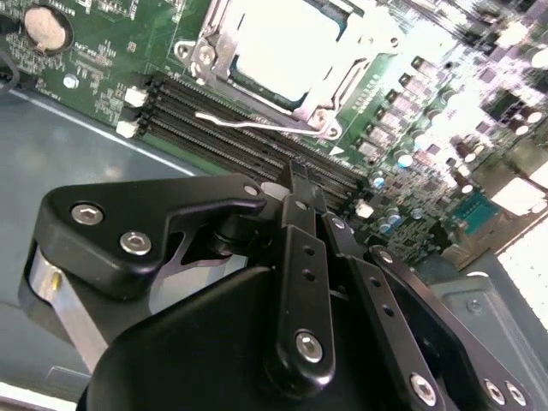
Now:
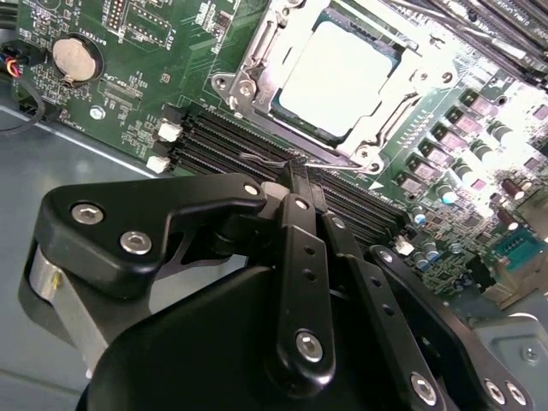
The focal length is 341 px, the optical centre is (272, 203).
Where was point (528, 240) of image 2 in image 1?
[483, 203]
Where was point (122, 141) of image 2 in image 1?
[96, 110]
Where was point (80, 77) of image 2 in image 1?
[51, 46]
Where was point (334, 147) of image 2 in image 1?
[292, 112]
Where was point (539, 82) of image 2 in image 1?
[477, 44]
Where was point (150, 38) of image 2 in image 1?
[114, 8]
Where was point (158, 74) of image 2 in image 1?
[125, 42]
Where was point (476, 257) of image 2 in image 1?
[437, 222]
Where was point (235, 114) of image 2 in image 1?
[197, 81]
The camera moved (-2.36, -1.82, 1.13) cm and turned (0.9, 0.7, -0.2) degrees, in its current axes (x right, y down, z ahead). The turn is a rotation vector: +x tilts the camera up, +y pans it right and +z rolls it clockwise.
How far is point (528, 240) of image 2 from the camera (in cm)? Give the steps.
Match in image 1: (483, 203)
Lens distortion: small
Without the rotation = (483, 203) rotated by (-0.9, -0.7, 0.2) degrees = (477, 209)
Shift in x = 477 − 528 = -51 px
Pixels from centre = 477 − 272 = 205 px
Depth = (focal length × move right − pixels from centre × move ahead) / shift = (341 × (-2.36) − 205 × 1.13) / (-51) = (-804.76 − 231.65) / (-51) = -1036.41 / (-51) = 20.3 cm
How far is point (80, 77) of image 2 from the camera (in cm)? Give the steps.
Match in image 1: (51, 46)
Lens distortion: small
Without the rotation = (51, 46) rotated by (-0.9, -0.7, 0.2) degrees = (47, 50)
Shift in x = 47 − 80 = -33 px
Pixels from centre = 47 − 272 = -225 px
Depth = (focal length × move right − pixels from centre × move ahead) / shift = (341 × (-2.36) − (-225) × 1.13) / (-33) = (-804.76 − (-254.25)) / (-33) = -550.51 / (-33) = 16.7 cm
